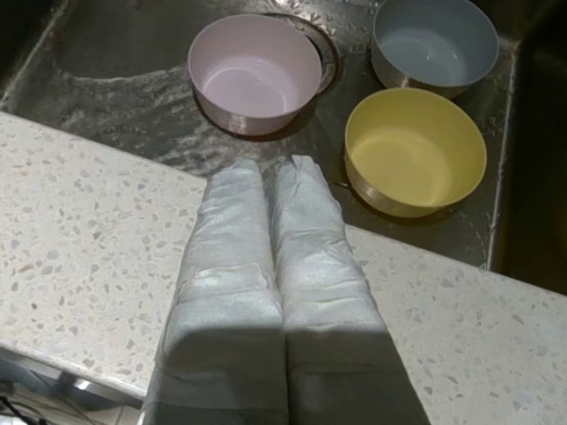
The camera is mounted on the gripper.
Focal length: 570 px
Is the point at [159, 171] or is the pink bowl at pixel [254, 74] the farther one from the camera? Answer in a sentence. Of the pair the point at [159, 171] and the pink bowl at pixel [254, 74], the one farther out is the pink bowl at pixel [254, 74].
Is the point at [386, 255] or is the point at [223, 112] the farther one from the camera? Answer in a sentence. Of the pair the point at [386, 255] and the point at [223, 112], the one farther out is the point at [223, 112].
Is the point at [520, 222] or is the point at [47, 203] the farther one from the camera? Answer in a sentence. Of the pair the point at [520, 222] and the point at [47, 203], the one farther out is the point at [520, 222].
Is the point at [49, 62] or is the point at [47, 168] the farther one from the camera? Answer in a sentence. Of the pair the point at [49, 62] and the point at [47, 168], the one farther out is the point at [49, 62].
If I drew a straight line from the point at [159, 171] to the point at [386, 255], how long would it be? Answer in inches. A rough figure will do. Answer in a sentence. The estimated distance from the point at [386, 255] to the point at [159, 171] is 4 inches.
